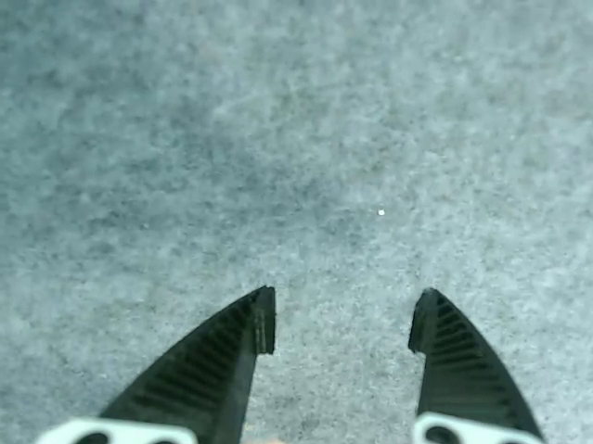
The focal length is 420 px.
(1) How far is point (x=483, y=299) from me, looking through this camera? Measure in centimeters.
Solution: 15.1 centimeters.
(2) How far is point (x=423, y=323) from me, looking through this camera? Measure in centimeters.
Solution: 11.0 centimeters.
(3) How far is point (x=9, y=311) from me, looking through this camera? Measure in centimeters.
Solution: 15.5 centimeters.
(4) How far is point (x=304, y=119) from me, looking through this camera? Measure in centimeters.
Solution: 13.2 centimeters.
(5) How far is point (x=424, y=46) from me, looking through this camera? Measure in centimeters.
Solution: 12.5 centimeters.
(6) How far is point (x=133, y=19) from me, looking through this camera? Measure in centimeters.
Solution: 12.3 centimeters.
